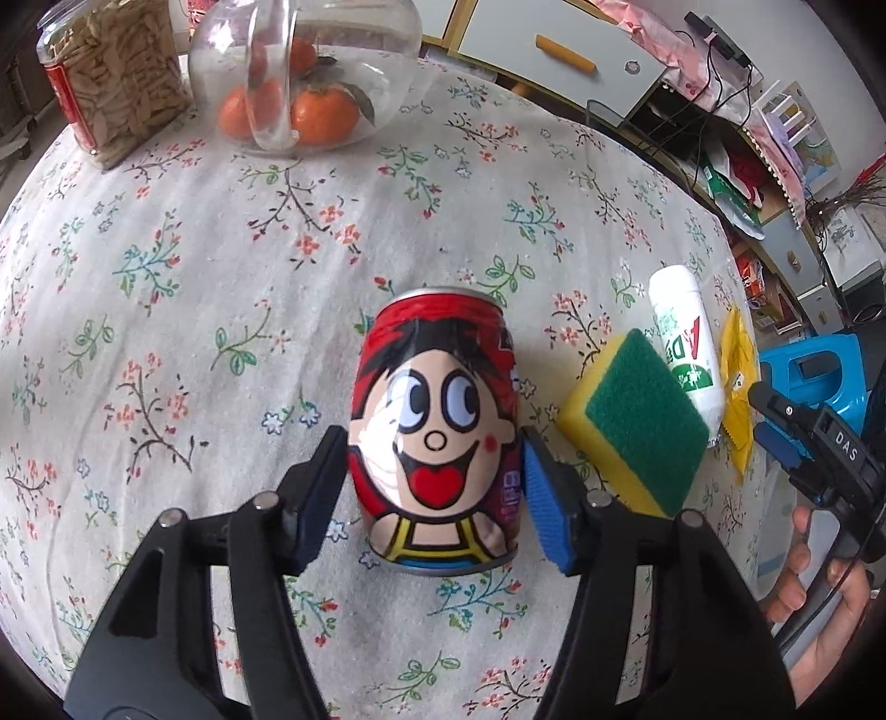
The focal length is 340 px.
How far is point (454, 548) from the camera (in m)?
0.082
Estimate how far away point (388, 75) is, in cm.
19.2
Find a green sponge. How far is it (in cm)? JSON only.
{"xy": [629, 414], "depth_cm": 13.0}
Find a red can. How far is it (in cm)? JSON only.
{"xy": [432, 438], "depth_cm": 9.0}
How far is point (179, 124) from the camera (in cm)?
14.5
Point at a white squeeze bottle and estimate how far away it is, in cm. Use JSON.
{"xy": [690, 353], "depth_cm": 15.9}
